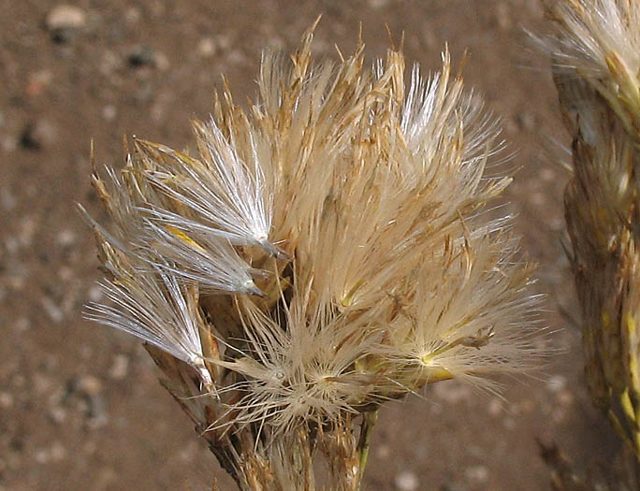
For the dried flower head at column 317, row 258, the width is 22 mm.
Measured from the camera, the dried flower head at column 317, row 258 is 71 mm away.
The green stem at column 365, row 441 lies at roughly 73 mm from the camera.
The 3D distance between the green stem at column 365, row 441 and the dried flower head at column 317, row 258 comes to 11 mm.
